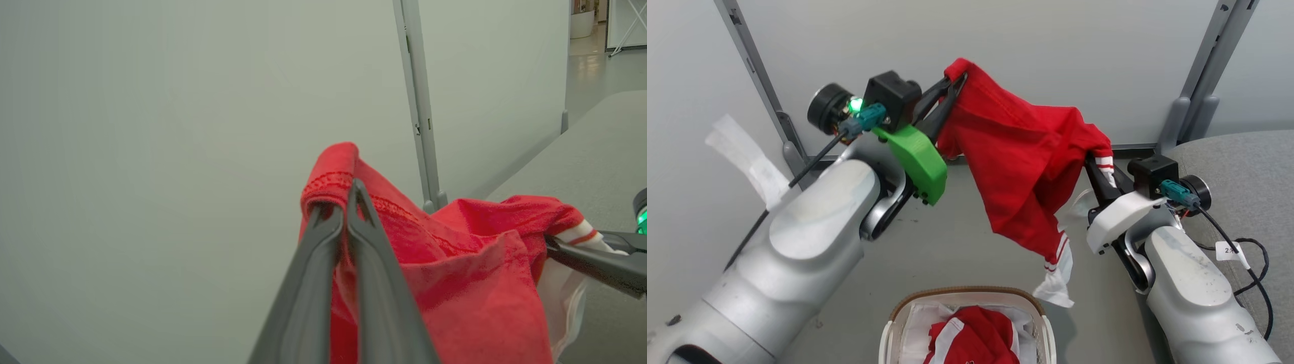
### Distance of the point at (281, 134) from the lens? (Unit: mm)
roughly 576 mm

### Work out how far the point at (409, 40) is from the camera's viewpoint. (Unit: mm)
roughly 699 mm

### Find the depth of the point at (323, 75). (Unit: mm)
roughly 590 mm

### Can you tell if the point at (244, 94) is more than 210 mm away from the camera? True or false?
true

